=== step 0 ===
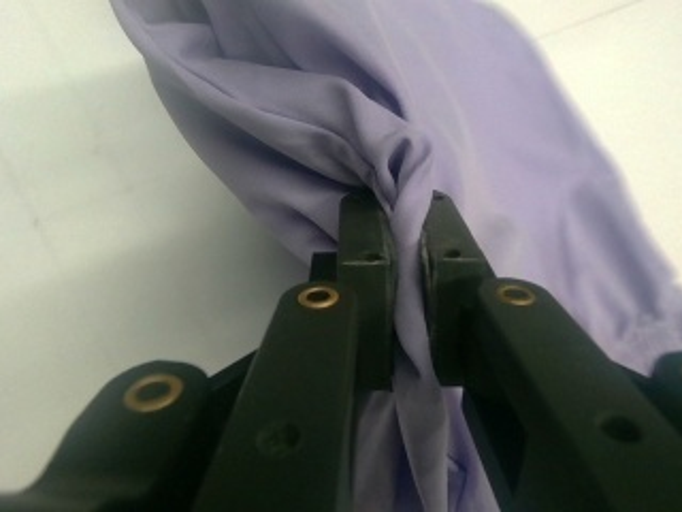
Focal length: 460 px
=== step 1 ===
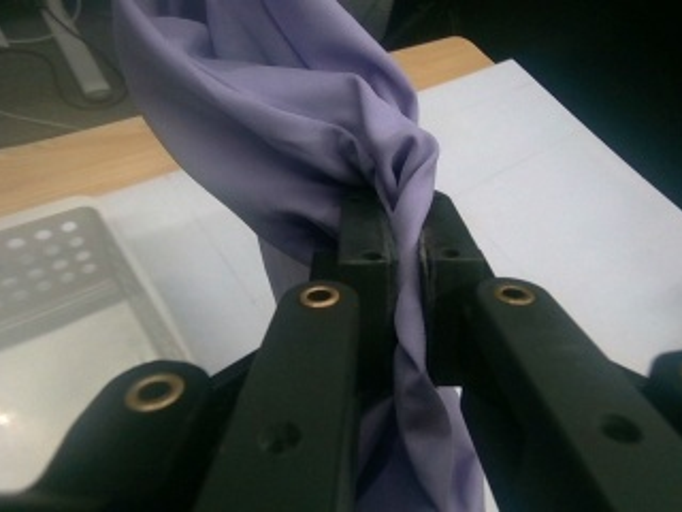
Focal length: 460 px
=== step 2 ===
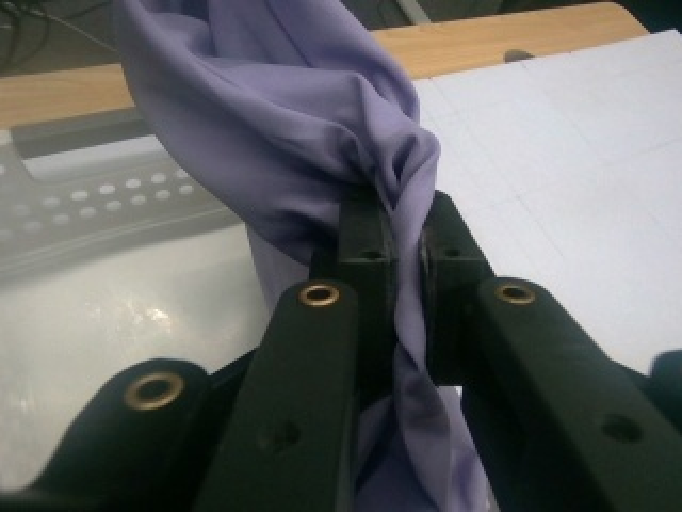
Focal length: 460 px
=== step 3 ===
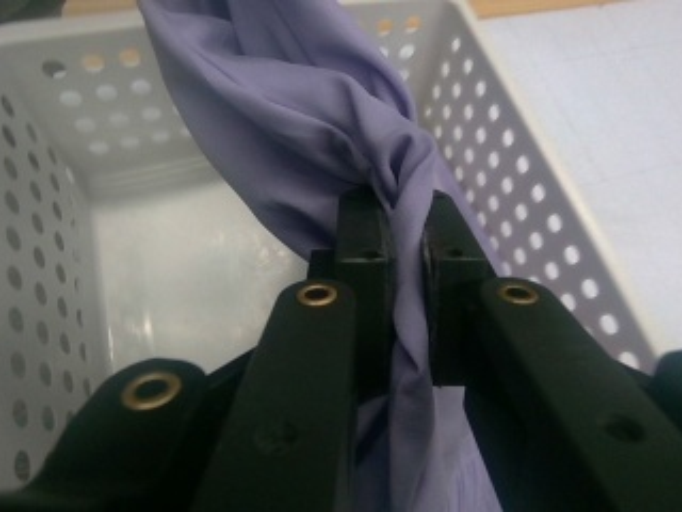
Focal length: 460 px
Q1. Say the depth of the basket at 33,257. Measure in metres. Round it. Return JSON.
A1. {"estimate_m": 0.17}

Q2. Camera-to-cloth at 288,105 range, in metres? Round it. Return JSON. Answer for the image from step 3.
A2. {"estimate_m": 0.12}

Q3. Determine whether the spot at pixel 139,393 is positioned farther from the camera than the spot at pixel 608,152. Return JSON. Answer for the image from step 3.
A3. {"estimate": false}

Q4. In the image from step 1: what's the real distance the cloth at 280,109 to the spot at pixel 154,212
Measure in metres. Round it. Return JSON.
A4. {"estimate_m": 0.32}

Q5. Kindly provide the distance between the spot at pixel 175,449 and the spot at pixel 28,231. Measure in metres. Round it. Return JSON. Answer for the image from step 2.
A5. {"estimate_m": 0.28}

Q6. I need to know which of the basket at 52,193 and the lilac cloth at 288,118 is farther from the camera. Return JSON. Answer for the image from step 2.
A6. {"estimate": "basket"}

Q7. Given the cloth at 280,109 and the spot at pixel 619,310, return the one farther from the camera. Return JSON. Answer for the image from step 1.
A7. {"estimate": "spot at pixel 619,310"}

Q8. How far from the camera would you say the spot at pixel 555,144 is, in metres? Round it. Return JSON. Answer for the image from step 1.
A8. {"estimate_m": 0.58}

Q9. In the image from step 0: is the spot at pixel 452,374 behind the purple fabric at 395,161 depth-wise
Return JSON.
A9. {"estimate": false}

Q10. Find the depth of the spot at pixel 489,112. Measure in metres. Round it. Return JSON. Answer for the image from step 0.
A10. {"estimate_m": 0.22}

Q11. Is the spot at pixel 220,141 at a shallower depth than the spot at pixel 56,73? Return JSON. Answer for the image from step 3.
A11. {"estimate": true}

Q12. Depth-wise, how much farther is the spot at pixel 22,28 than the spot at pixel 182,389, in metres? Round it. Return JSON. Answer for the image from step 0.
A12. {"estimate_m": 0.11}

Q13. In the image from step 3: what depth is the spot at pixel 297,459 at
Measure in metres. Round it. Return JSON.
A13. {"estimate_m": 0.05}

